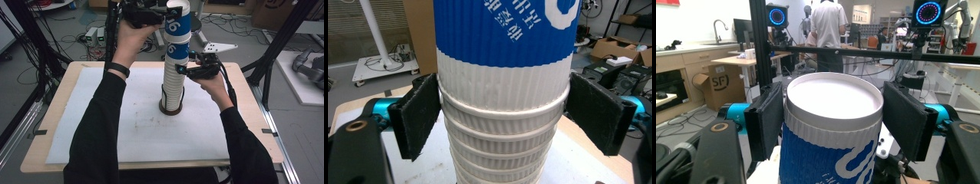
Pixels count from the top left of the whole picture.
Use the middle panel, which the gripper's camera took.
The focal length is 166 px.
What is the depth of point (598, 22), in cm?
297.5
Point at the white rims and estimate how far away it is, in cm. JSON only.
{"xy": [504, 126], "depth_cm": 7.2}
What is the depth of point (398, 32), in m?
2.092
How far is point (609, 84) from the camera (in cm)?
145.8
